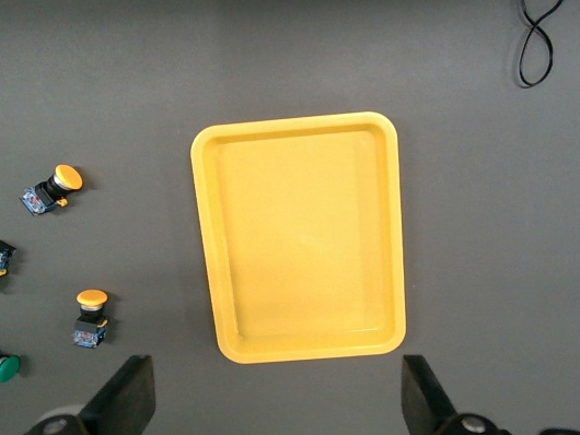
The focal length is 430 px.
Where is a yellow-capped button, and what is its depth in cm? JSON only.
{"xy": [69, 176], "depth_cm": 56.9}
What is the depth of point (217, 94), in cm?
55.8
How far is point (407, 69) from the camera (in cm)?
54.4
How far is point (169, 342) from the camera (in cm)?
63.5
